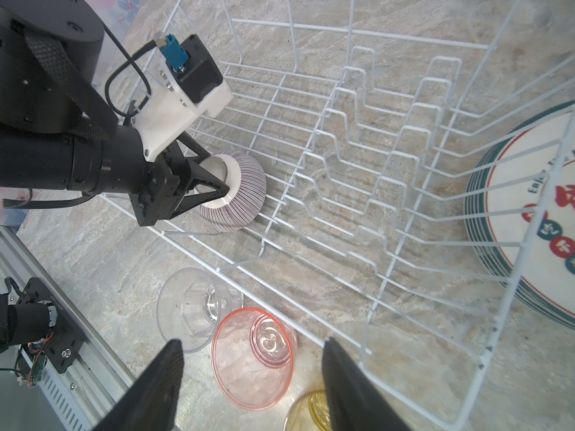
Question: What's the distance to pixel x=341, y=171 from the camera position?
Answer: around 13.6 inches

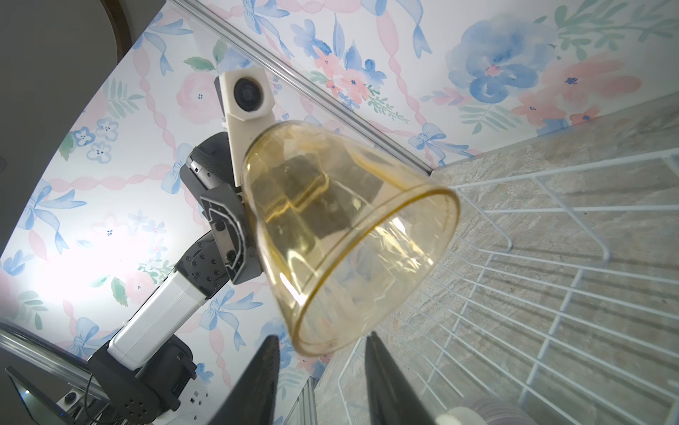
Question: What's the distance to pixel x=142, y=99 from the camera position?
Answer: around 26.9 inches

